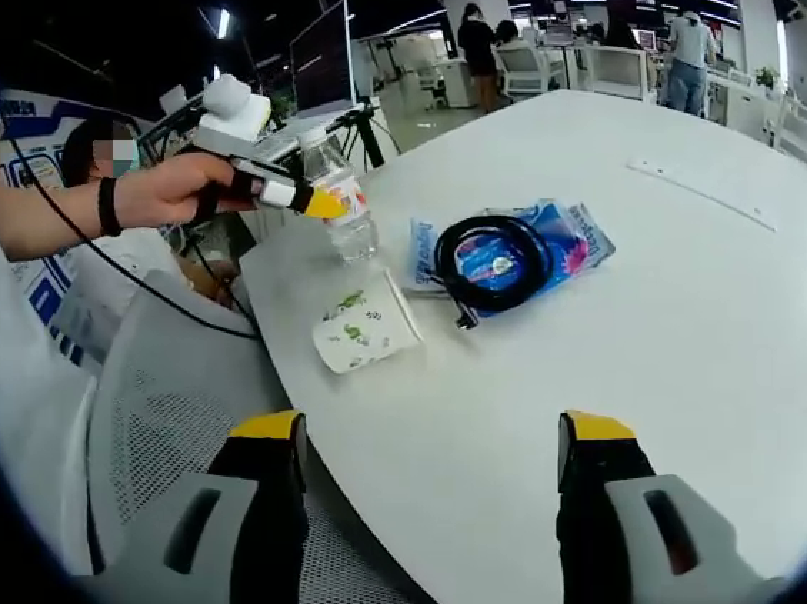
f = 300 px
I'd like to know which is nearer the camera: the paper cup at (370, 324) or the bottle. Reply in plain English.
The paper cup is the nearer one.
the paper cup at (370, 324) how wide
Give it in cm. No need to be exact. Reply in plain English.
It measures about 6 cm.
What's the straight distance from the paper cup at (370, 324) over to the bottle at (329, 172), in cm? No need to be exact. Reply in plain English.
I get 17 cm.
